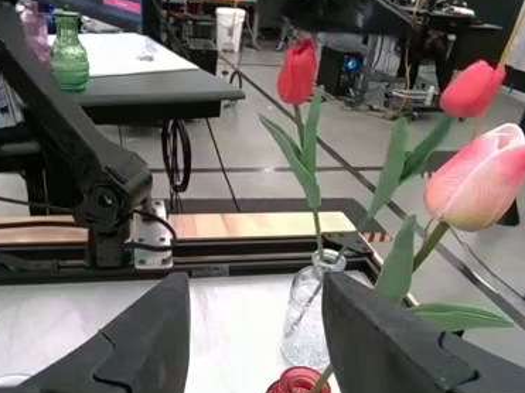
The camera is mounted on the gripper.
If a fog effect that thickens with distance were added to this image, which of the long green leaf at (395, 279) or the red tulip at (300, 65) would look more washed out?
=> the red tulip
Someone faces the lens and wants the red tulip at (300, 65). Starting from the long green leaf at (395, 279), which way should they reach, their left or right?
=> right
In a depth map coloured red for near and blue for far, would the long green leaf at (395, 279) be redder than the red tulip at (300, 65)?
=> yes
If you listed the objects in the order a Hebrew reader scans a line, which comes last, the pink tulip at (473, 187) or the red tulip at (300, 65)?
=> the red tulip
